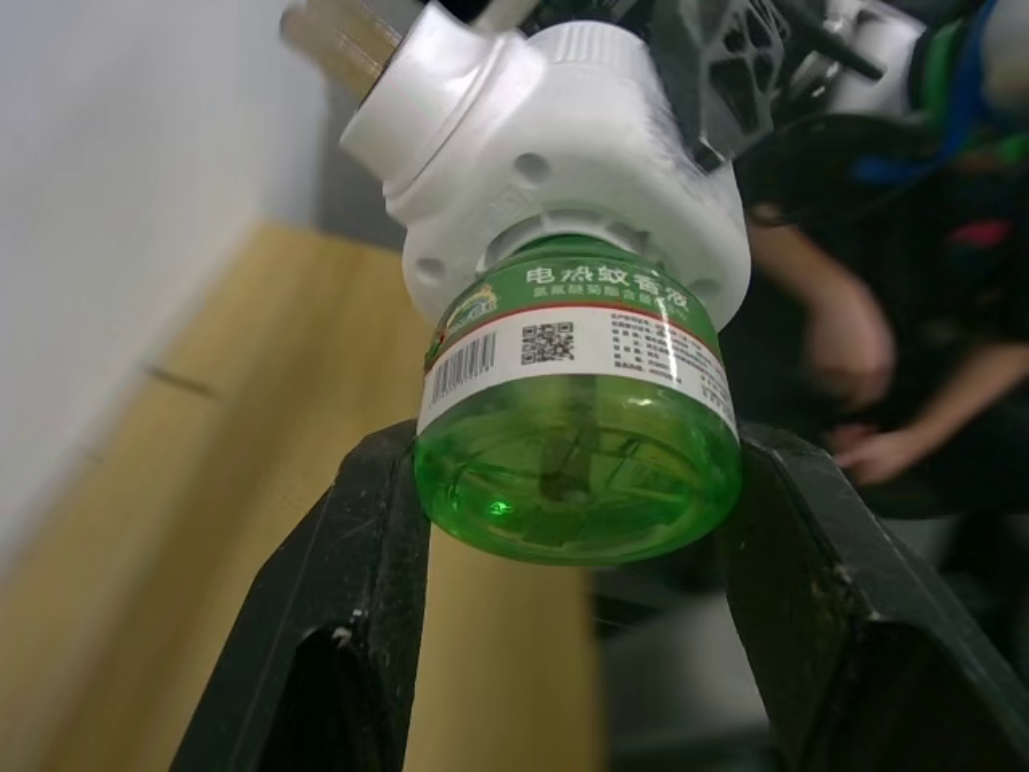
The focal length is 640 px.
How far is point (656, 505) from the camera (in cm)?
8.1
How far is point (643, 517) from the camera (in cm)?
8.2
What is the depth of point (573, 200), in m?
0.093
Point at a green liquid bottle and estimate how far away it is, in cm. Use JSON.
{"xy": [576, 443], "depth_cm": 7.2}
